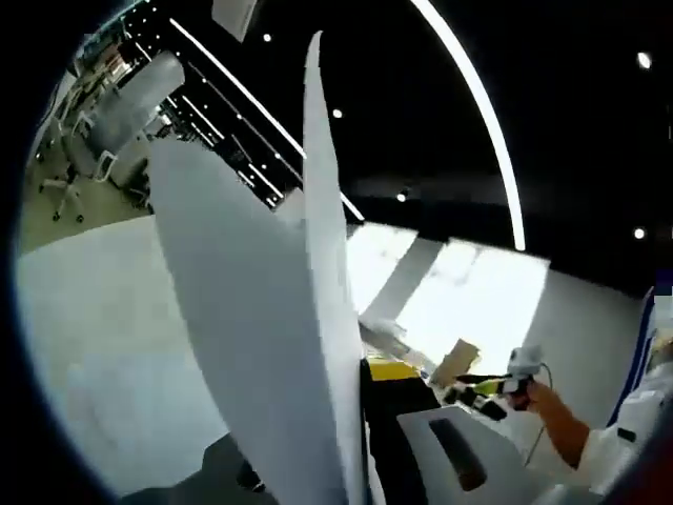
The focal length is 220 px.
**Question:** Is point (368, 246) nearer to the camera than point (430, 237), or the other way round?
**Answer:** Point (430, 237)

**Question:** What distance separates point (250, 118) from point (535, 341)? I need it in feet.
**Answer:** ~21.3 feet

**Question:** What's the depth to point (481, 284)? I need it in feet.
**Answer:** ~8.5 feet

**Question:** distance camera point (535, 341)
I need it in feet.
**Answer:** ~5.5 feet

**Question:** distance camera point (250, 118)
I need it in feet.
**Answer:** ~13.3 feet

**Question:** In this picture, how far from the camera is point (485, 117)? I need it in feet.
**Answer:** ~4.1 feet

